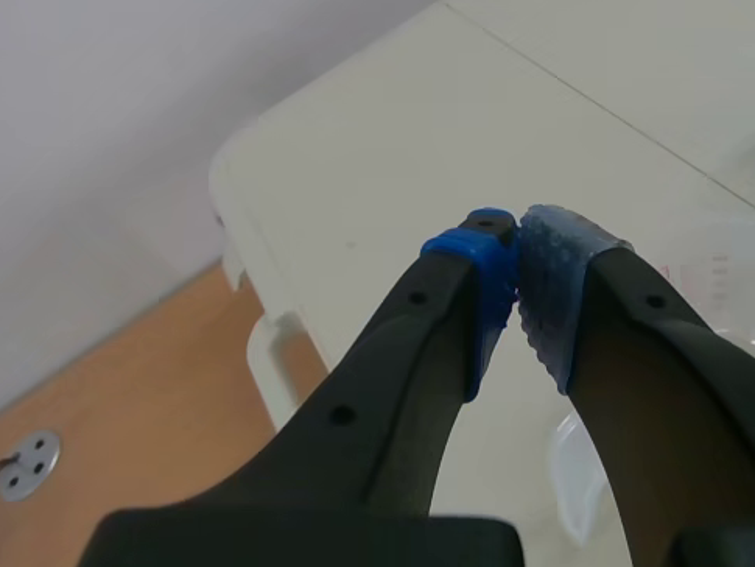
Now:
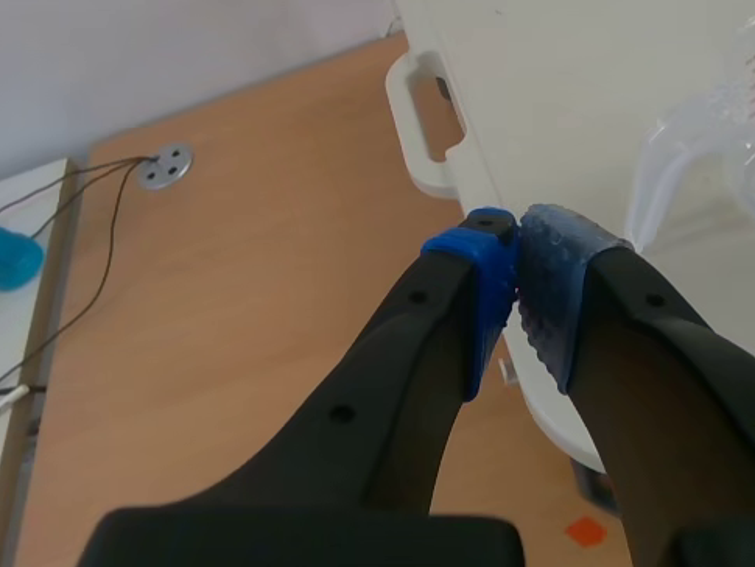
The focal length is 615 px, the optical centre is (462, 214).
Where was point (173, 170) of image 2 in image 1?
[40, 467]
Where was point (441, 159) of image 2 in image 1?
hidden
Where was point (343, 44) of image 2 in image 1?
[206, 259]
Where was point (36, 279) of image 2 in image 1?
out of view
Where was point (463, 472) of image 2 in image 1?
out of view
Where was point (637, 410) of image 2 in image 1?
on the gripper
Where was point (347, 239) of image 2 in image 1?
hidden
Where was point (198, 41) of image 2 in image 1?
[37, 309]
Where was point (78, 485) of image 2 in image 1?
out of view
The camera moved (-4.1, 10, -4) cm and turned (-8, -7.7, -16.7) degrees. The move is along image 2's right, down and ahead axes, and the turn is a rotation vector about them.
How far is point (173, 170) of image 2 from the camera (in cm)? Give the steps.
Match in image 1: (40, 467)
Lens distortion: small
Corrected for the turn = (40, 467) rotated by (8, 7.7, 16.7) degrees = (126, 253)
Disparity in y = 253 - 170 = 83 px
Pixels from centre = 253 - 214 = 39 px
Depth = (focal length × move down - pixels from centre × move ahead) / disparity = (615 × 10 - 39 × (-4)) / 83 = (6150 - (-156)) / 83 = 6306 / 83 = 76.0 cm
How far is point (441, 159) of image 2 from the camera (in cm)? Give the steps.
Match in image 1: hidden, so can't triangulate
Depth by eye ≈ 40.9 cm
